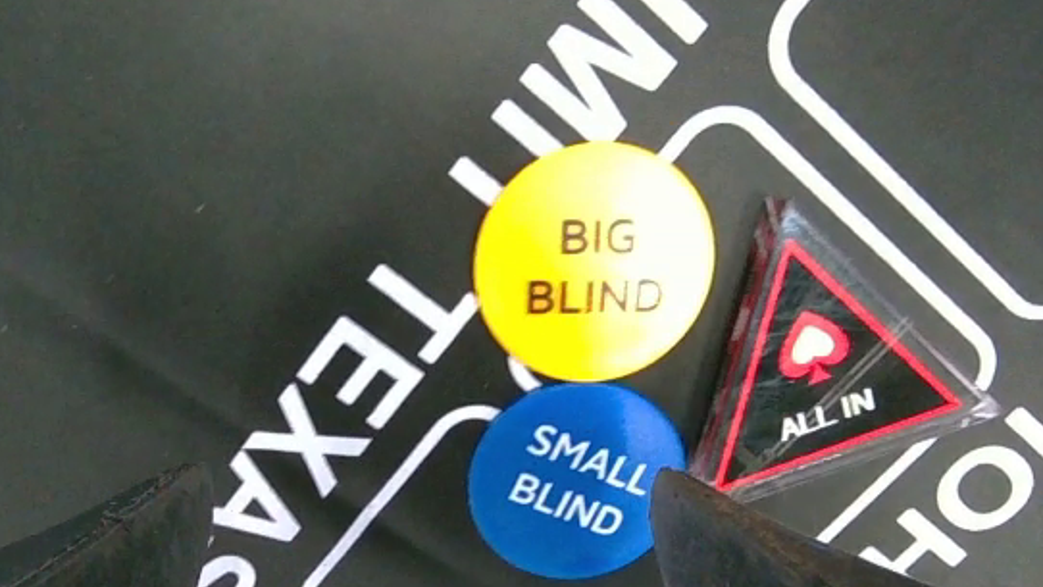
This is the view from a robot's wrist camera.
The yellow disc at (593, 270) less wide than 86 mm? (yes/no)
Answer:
yes
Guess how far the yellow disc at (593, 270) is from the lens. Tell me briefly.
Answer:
Roughly 154 mm.
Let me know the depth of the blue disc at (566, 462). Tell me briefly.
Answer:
Approximately 168 mm.
